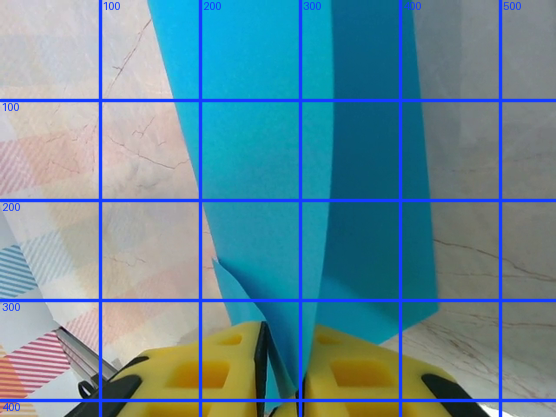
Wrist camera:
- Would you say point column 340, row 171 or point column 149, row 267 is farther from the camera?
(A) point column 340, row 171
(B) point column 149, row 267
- B
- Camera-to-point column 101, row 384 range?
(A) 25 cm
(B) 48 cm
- B
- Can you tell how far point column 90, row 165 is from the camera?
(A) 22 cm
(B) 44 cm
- A
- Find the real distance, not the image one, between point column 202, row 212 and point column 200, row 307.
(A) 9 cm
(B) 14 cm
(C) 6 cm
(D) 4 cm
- C
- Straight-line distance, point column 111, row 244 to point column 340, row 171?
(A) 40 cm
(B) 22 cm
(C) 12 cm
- B
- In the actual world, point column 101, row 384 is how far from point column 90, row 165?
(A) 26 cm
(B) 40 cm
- B
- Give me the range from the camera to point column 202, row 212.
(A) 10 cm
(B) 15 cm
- B
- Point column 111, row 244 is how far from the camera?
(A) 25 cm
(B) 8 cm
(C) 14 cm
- A
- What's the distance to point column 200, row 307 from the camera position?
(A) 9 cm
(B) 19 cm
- B
